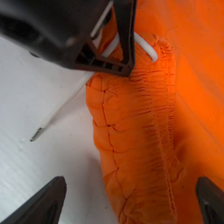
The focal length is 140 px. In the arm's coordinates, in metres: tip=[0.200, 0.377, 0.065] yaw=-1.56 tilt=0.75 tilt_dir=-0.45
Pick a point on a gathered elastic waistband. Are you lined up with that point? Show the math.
Gathered elastic waistband: at (156, 115)
Going straight down, the gripper lands at: (119, 174)
Error right in the picture ≈ 0.032 m
Error up in the picture ≈ 0.048 m
Picture right, in the arm's axes = (cos(yaw), sin(yaw)) = (cos(-1.56), sin(-1.56)) = (0.011, -1.000)
Picture up, in the arm's axes = (-sin(yaw), cos(yaw)) = (1.000, 0.011)
Move = error right × picture right + error up × picture up = 0.032 × (0.011, -1.000) + 0.048 × (1.000, 0.011) = (0.048, -0.031) m
New position = tip + move = (0.200, 0.377) + (0.048, -0.031) = (0.248, 0.346) m
Length of the move = √(0.048² + (-0.031)²) = 0.057 m
Lined up (within 0.02 m)? 0.057 ≥ 0.02, so no
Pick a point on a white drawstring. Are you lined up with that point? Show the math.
White drawstring: at (49, 117)
Going straight down, the gripper lands at: (119, 174)
Error right in the picture ≈ -0.060 m
Error up in the picture ≈ 0.045 m
Picture right, in the arm's axes = (cos(yaw), sin(yaw)) = (cos(-1.56), sin(-1.56)) = (0.011, -1.000)
Picture up, in the arm's axes = (-sin(yaw), cos(yaw)) = (1.000, 0.011)
Move = error right × picture right + error up × picture up = -0.060 × (0.011, -1.000) + 0.045 × (1.000, 0.011) = (0.044, 0.060) m
New position = tip + move = (0.200, 0.377) + (0.044, 0.060) = (0.244, 0.437) m
Length of the move = √(0.044² + 0.060²) = 0.074 m
Lined up (within 0.02 m)? 0.074 ≥ 0.02, so no
